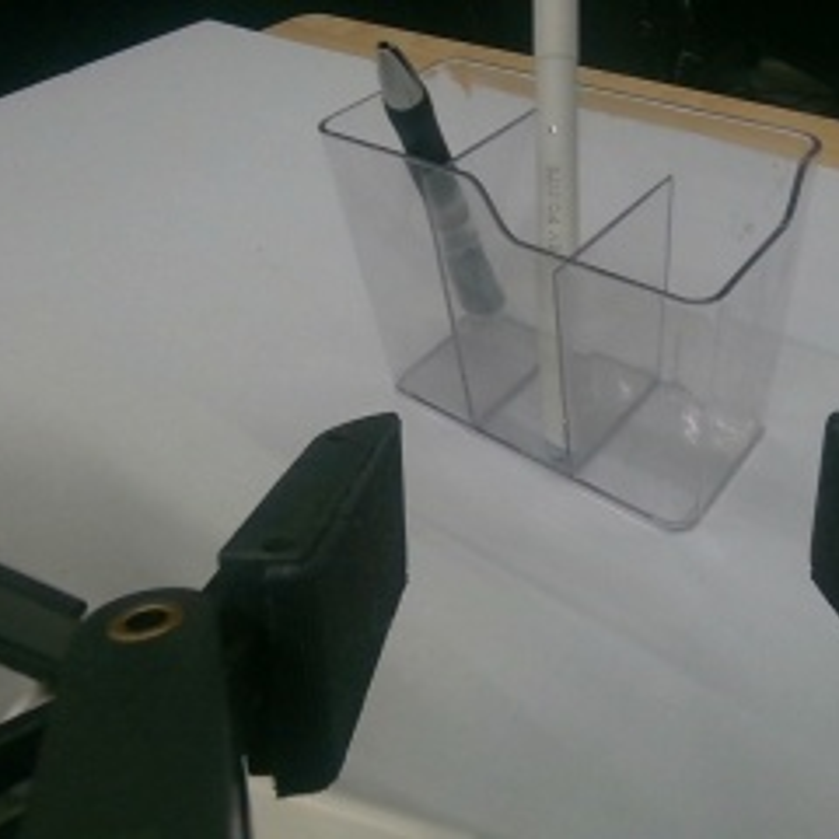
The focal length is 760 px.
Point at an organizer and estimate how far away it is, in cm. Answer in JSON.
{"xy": [596, 354], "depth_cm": 20.1}
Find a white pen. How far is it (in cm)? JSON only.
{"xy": [561, 110], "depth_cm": 21.7}
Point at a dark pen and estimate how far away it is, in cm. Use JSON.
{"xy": [403, 96], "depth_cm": 18.0}
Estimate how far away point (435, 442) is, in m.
0.266
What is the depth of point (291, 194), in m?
0.403
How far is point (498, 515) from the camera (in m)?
0.240
